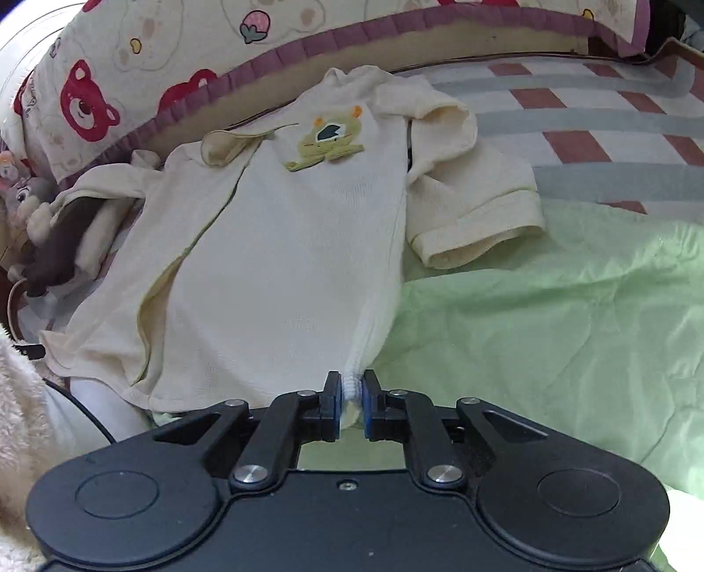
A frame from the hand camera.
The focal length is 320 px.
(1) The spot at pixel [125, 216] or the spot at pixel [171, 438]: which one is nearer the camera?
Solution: spot at pixel [171, 438]
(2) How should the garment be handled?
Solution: Pinch an edge and lift gently.
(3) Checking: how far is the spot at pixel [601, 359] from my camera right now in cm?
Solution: 17.5
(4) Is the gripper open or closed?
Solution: The gripper is nearly closed, with its jaws around the edge of some fabric.
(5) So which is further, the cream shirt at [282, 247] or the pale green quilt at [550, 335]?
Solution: cream shirt
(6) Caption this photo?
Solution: A black robot gripper reaches toward a cream garment with a frog design, laid out on a bed.
